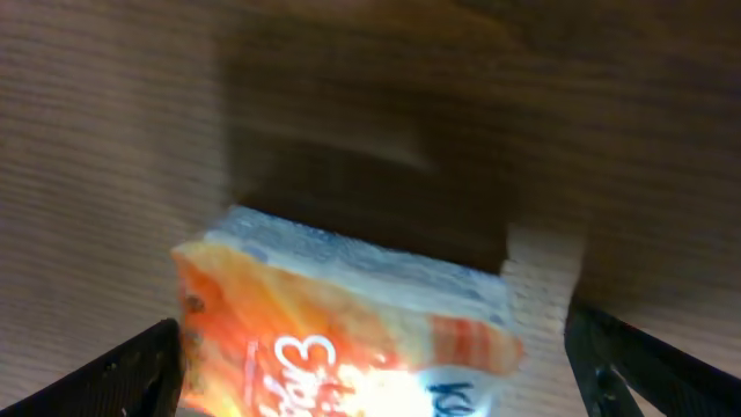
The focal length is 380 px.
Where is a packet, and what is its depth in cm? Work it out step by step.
Pixel: (340, 328)
Edge pixels: (183, 312), (507, 312)
Span in the image = 507 - 183 = 324 px
Actual span: about 7.0 cm
Depth = focal length * actual span / span in the image = 380 * 7.0 / 324 = 8.2 cm
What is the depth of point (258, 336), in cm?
8.0
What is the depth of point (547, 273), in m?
0.094
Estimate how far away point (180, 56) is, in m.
0.089
